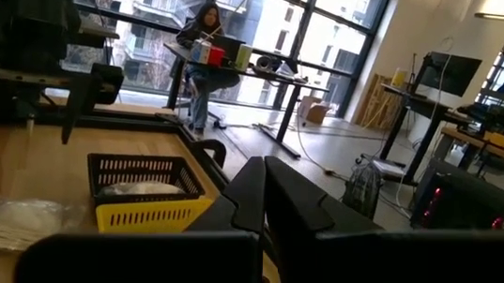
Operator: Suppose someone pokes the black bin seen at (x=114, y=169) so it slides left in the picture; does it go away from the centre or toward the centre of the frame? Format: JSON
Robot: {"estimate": "away from the centre"}
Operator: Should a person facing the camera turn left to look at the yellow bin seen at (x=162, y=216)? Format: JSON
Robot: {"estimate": "no"}
